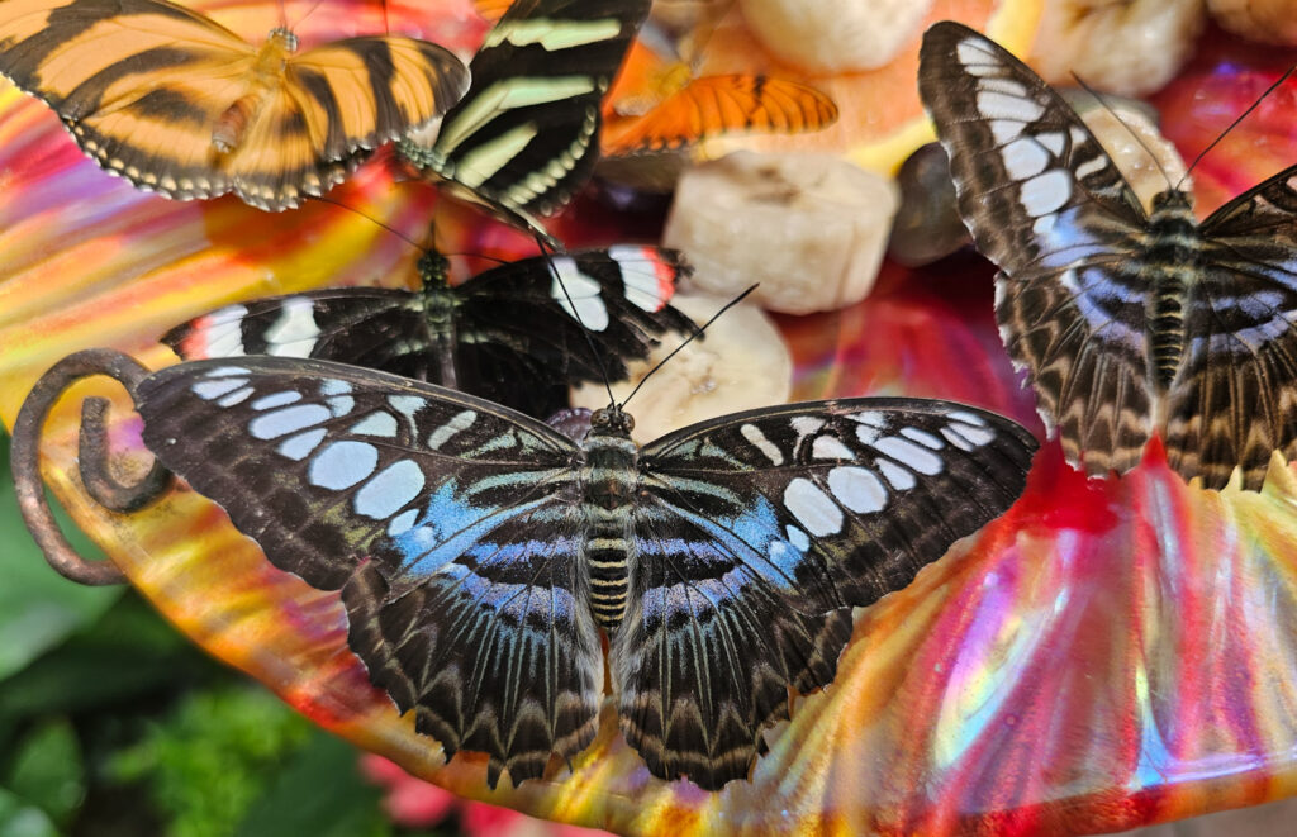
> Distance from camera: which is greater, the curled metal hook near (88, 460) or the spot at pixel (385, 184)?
The spot at pixel (385, 184)
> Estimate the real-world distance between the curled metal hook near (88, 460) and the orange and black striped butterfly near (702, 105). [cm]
8.9 cm
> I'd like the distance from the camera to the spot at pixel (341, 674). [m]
0.148 m
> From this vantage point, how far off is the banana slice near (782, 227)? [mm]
172 mm
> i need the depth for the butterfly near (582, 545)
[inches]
5.6 in
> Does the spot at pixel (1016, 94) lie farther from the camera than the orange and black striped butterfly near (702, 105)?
No
